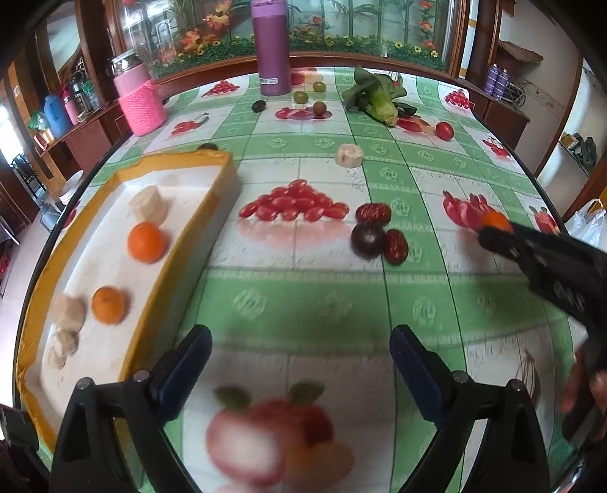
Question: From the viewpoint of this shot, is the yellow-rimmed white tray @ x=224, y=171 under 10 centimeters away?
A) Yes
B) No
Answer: B

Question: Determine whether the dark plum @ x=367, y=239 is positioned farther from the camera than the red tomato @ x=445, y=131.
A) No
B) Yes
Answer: A

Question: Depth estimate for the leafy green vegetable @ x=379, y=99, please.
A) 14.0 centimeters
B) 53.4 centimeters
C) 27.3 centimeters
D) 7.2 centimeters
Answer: C

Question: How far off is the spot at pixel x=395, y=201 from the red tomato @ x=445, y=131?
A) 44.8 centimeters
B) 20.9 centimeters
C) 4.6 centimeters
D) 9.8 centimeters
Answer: B

